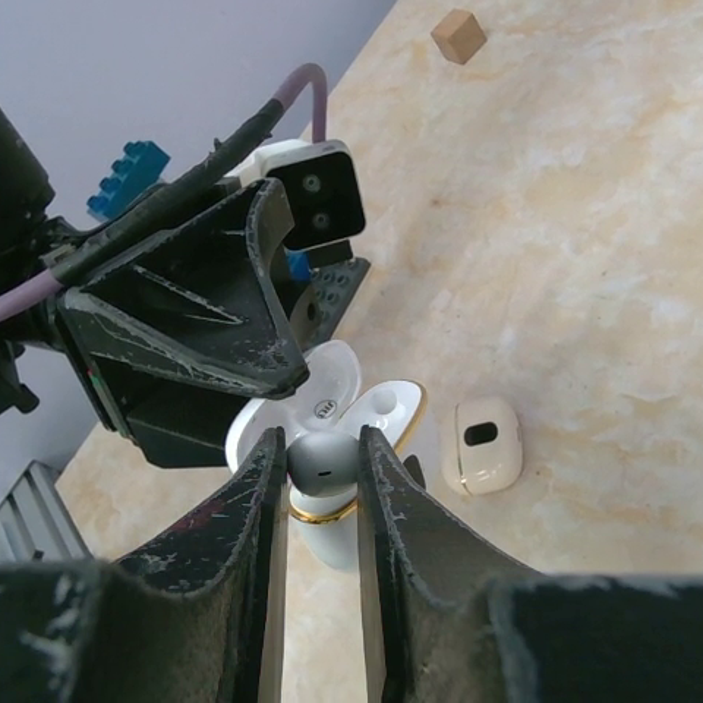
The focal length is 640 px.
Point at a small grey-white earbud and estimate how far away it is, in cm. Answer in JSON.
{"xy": [324, 463], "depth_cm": 14.0}
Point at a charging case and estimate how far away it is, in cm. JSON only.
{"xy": [388, 412], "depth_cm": 17.5}
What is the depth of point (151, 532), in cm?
50.5
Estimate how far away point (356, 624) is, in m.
0.356
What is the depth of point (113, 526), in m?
0.538
